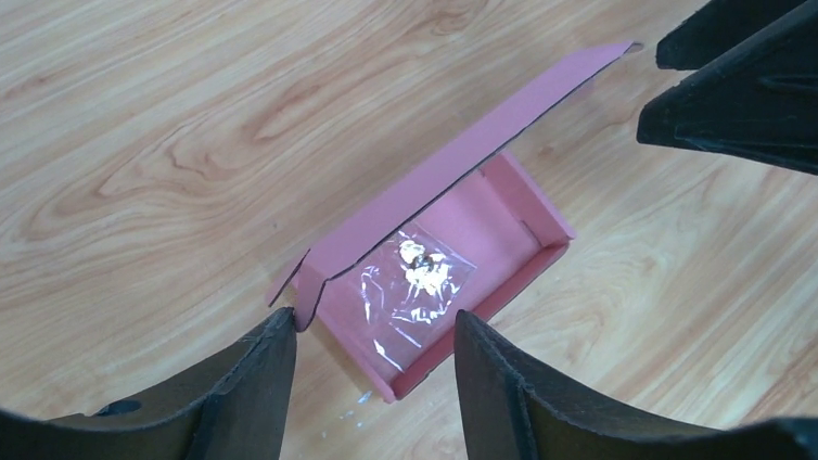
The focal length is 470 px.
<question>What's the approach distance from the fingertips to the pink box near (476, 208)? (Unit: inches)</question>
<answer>Approximately 4.4 inches</answer>
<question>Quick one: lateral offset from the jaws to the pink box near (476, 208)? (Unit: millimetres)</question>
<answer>57 millimetres to the right</answer>
